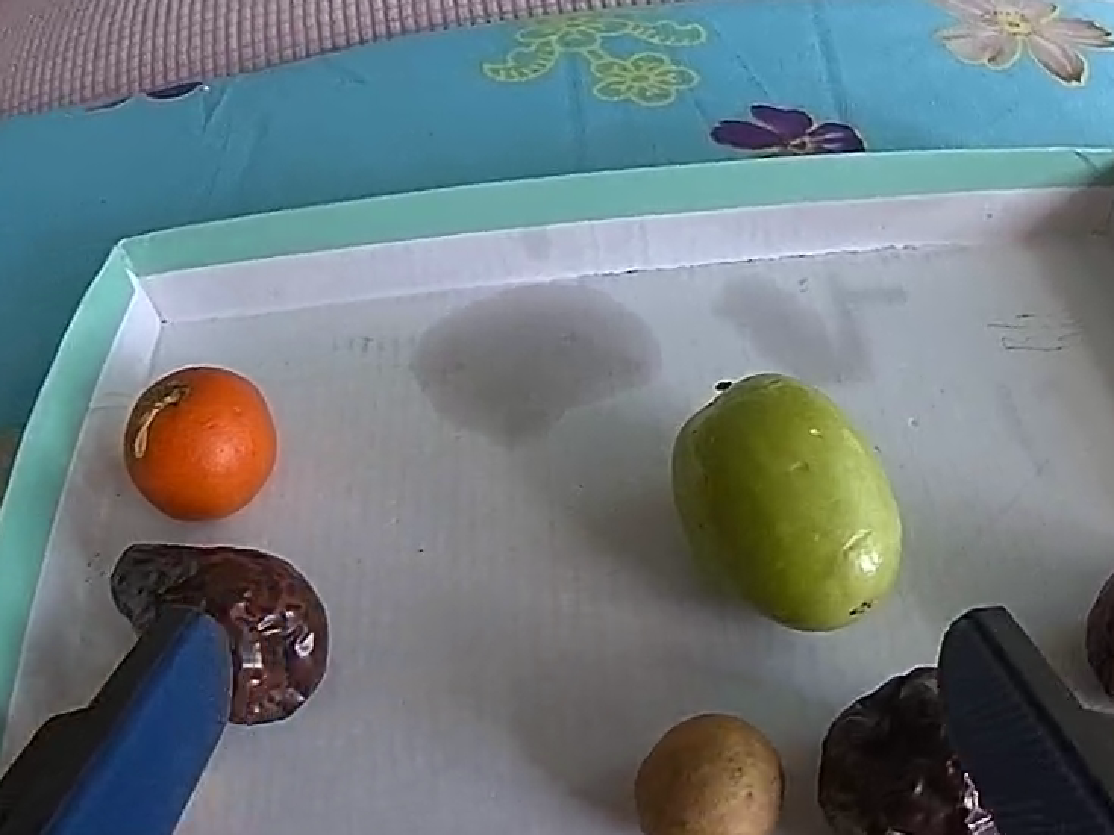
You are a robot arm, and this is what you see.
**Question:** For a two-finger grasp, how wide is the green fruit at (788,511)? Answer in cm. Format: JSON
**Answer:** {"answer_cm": 4.9}

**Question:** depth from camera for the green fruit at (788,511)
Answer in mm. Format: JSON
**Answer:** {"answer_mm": 160}

